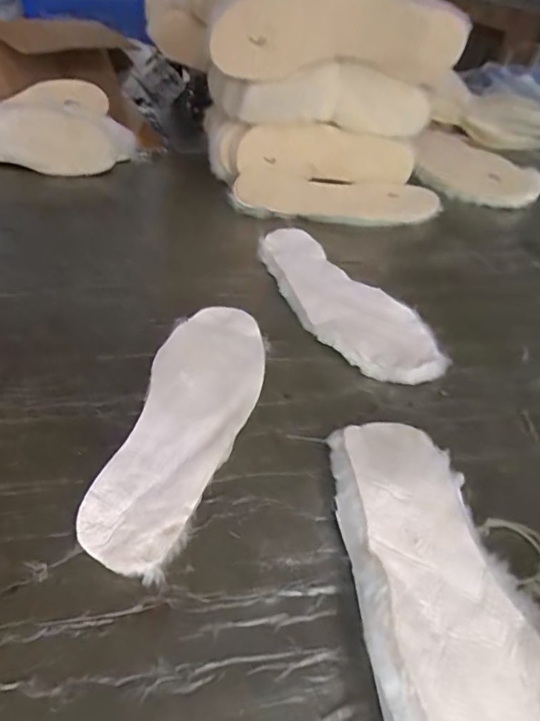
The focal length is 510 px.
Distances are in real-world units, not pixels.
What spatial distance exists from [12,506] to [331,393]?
0.269m

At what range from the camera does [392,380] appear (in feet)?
1.543

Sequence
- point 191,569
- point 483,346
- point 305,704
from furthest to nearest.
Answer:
point 483,346, point 191,569, point 305,704

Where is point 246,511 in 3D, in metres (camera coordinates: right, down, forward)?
(-0.017, 0.107, 0.355)

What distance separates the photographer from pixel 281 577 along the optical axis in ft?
1.054

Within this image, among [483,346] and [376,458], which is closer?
[376,458]

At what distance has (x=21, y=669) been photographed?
0.852 feet

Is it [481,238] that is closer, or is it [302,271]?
[302,271]

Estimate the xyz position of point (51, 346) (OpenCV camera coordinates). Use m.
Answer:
(-0.206, -0.013, 0.470)

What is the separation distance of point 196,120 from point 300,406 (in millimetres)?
626

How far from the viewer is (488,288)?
2.107 ft

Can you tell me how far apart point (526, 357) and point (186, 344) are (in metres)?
0.330

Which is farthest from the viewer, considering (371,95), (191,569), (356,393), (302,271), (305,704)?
(371,95)

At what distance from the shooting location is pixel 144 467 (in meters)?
0.351

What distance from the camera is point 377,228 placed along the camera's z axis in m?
0.704

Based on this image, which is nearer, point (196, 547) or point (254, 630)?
point (254, 630)

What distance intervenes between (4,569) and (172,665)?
12.0 cm

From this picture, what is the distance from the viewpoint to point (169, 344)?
45.9 centimetres

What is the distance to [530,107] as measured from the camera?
1.006 meters

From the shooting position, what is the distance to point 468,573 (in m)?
0.312

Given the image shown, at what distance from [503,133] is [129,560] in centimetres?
105.5

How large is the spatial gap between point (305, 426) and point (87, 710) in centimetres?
24.5

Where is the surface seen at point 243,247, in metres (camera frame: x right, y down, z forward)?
(-0.034, -0.137, 0.634)
